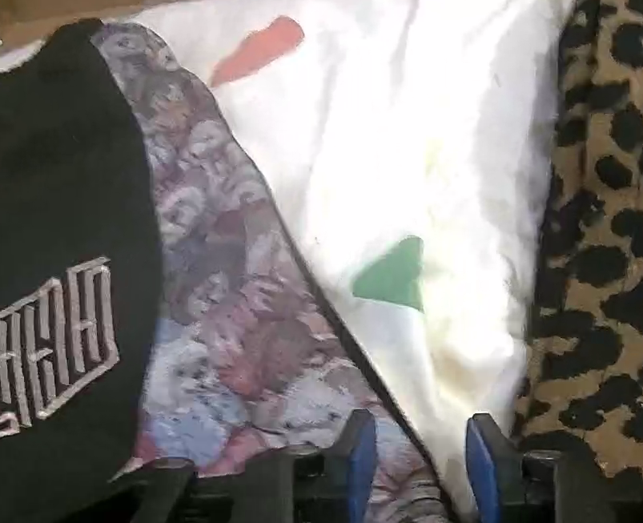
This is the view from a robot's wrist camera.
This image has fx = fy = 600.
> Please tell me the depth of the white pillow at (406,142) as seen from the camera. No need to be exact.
12 inches.
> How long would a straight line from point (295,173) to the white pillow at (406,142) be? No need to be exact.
2 inches.
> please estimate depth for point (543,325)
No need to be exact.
7 inches.
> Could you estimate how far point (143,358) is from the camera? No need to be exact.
10 inches.
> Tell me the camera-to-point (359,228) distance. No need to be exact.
10 inches.
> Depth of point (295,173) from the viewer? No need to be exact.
12 inches.
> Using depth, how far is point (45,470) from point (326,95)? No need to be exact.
10 inches.
